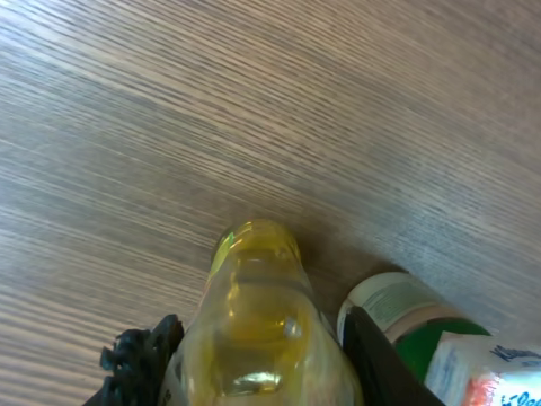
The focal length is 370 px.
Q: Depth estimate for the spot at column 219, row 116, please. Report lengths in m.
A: 0.199
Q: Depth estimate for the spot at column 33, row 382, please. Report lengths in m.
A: 0.215
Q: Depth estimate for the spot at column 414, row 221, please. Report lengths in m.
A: 0.229
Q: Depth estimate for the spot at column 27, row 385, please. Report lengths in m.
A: 0.215
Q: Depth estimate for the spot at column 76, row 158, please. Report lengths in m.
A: 0.192
